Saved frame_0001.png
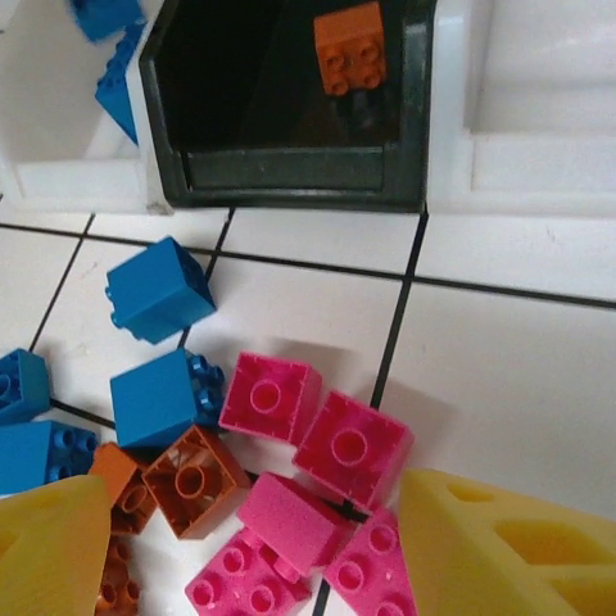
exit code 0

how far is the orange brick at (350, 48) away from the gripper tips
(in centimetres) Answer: About 22.5cm straight-line.
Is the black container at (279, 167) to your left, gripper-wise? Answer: no
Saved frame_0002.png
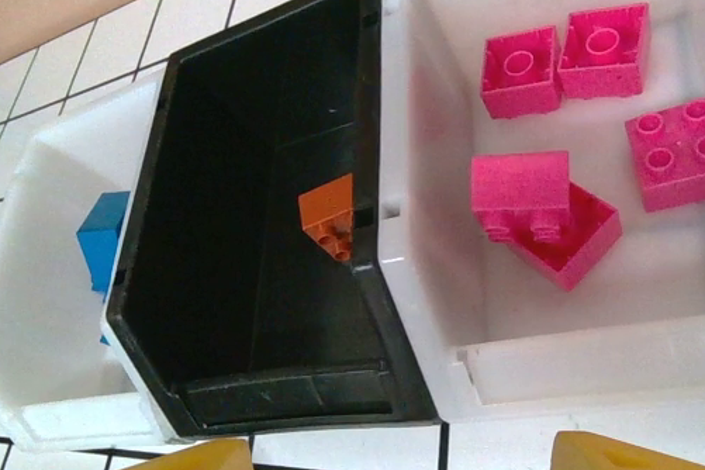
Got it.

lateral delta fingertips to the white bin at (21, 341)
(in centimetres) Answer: That's 19.9cm to the left.
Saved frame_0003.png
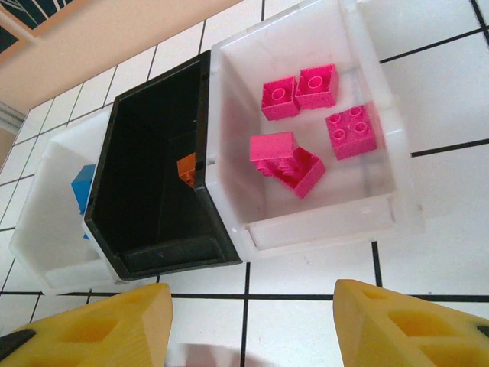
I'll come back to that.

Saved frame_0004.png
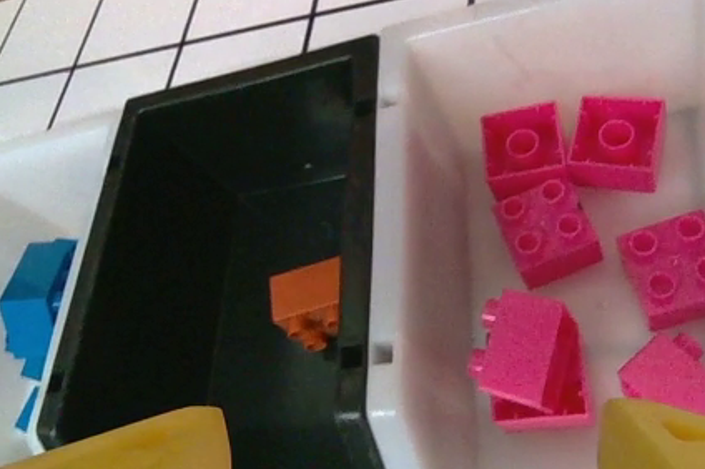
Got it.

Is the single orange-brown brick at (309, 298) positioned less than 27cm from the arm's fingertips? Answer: yes
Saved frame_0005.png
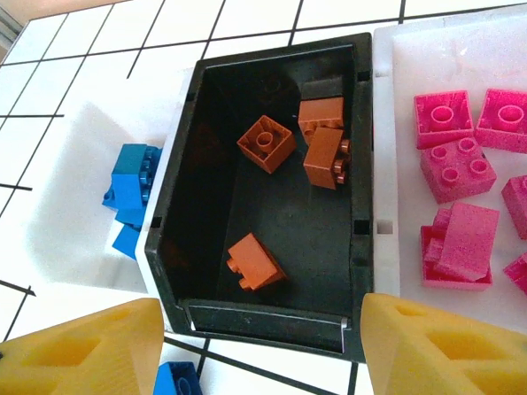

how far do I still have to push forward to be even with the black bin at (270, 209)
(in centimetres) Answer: Estimated 16.1cm.
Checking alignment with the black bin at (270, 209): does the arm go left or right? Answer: right
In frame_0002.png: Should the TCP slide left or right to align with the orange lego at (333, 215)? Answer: Left, no doubt.
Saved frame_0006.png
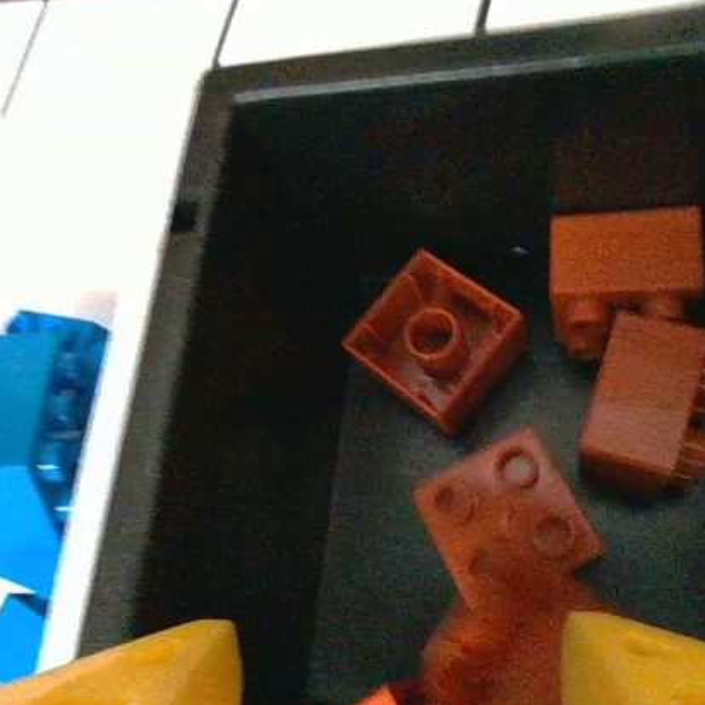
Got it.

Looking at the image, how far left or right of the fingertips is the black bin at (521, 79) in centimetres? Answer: Maybe 2.1cm to the right.
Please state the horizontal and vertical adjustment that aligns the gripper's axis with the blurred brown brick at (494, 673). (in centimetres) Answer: Shift 2.0cm to the right and 3.5cm down.
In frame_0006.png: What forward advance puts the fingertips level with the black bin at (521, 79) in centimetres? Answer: The black bin at (521, 79) is 5.9cm ahead.
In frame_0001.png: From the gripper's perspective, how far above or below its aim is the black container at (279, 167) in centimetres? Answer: Around 3.2cm up, I think.
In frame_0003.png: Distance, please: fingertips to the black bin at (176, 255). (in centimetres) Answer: I estimate 15.9cm.
